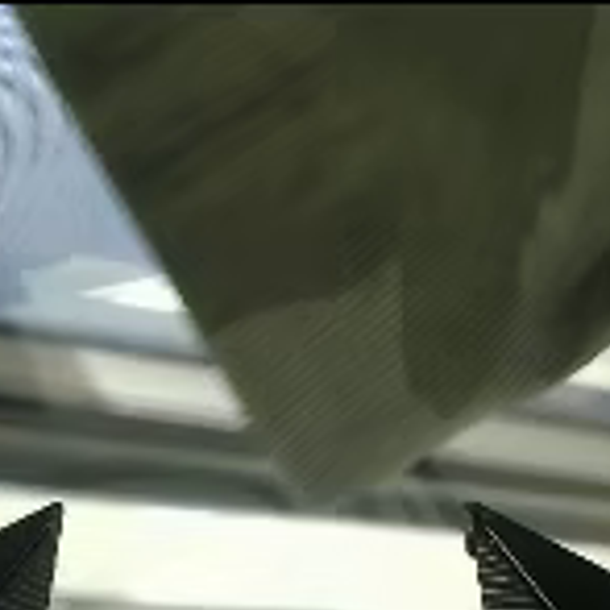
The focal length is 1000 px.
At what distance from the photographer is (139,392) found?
0.195 meters

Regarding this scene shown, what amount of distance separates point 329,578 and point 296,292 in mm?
82

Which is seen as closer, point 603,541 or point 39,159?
point 39,159

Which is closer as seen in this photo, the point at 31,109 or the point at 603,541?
the point at 31,109

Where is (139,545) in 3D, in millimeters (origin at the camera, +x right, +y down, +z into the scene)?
(-35, 52, 210)

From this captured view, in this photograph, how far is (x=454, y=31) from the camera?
0.177 meters

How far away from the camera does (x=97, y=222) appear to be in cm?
17.8

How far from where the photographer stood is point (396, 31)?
0.570 ft

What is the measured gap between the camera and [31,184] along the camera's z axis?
17.2 cm

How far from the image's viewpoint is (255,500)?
21.4 centimetres

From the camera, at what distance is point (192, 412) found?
0.200 metres

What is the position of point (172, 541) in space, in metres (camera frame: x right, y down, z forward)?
(-0.029, 0.051, 0.212)

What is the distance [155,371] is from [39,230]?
3.7cm

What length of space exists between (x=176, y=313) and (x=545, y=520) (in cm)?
10.9

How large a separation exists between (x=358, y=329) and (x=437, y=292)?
0.017 meters

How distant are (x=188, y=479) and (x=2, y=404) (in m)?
0.043

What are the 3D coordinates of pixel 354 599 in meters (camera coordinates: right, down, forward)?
(0.012, 0.070, 0.234)

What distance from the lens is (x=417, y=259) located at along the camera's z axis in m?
0.187

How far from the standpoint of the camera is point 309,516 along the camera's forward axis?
220mm

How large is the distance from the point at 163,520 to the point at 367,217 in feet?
0.259
